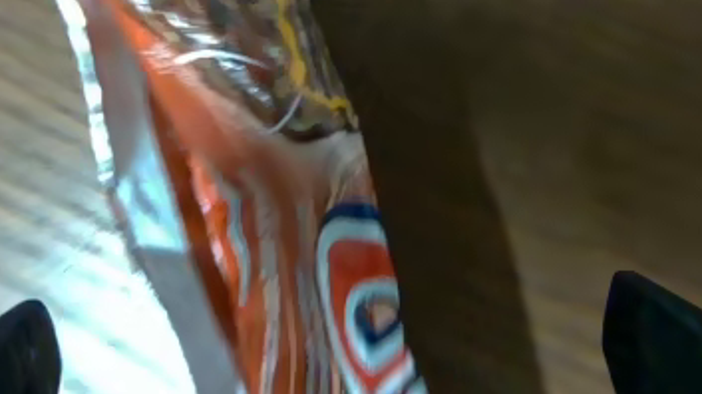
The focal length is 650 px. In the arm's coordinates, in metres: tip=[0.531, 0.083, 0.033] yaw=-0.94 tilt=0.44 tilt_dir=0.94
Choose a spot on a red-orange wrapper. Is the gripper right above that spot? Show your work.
Red-orange wrapper: pixel (259, 211)
Going straight down, the gripper lands at: (316, 331)
Gap right in the picture ≈ -0.010 m
Gap up in the picture ≈ 0.016 m
Picture right, in the arm's axes = (cos(yaw), sin(yaw)) = (cos(-0.94), sin(-0.94)) = (0.590, -0.808)
Picture up, in the arm's axes = (-sin(yaw), cos(yaw)) = (0.808, 0.590)
Move = gap right × picture right + gap up × picture up = -0.010 × (0.590, -0.808) + 0.016 × (0.808, 0.590) = (0.007, 0.018) m
Goal = tip + move = (0.531, 0.083) + (0.007, 0.018) = (0.538, 0.101) m
Distance to move = √(0.007² + 0.018²) = 0.019 m
Lined up (within 0.02 m)? 0.019 < 0.02, so yes
